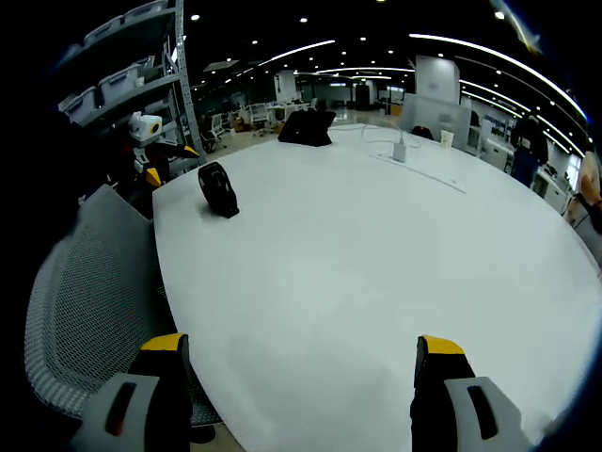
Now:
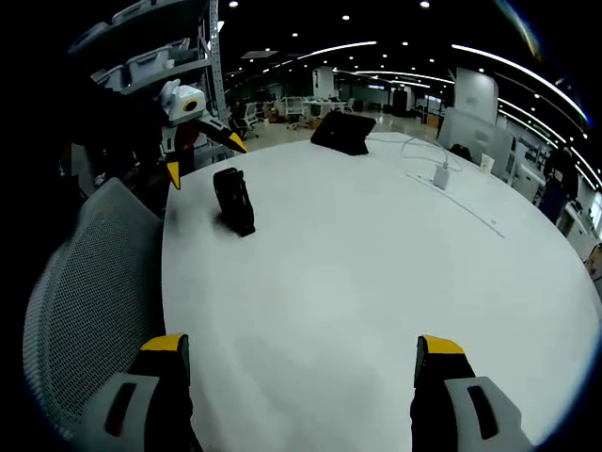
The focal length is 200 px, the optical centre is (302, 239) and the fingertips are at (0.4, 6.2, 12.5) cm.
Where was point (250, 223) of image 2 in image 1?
[234, 206]
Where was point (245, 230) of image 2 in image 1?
[229, 213]
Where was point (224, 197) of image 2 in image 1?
[209, 187]
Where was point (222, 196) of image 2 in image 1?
[207, 187]
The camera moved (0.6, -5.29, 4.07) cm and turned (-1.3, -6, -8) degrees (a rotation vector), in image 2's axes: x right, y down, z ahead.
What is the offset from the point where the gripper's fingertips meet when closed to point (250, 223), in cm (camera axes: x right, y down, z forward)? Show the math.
Same point in image 1: (234, 206)
Lens distortion: too large to triangulate
Depth by eye ≈ 29.7 cm
Right of the camera ≈ -7.9 cm
Down from the camera ≈ -2.4 cm
From the fingertips = (right, down, depth) − fingertips = (-7.9, -2.4, 29.7) − (0.4, 6.2, 12.5) = (-8.3, -8.6, 17.2) cm
Between the fingers? no
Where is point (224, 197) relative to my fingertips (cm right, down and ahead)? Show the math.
Same point in image 1: (209, 187)
Lens distortion: too large to triangulate
Depth by eye ≈ 28.4 cm
Right of the camera ≈ -11.9 cm
Down from the camera ≈ -6.4 cm
From the fingertips = (right, down, depth) − fingertips = (-11.9, -6.4, 28.4) − (0.4, 6.2, 12.5) = (-12.3, -12.6, 15.9) cm
Between the fingers? no
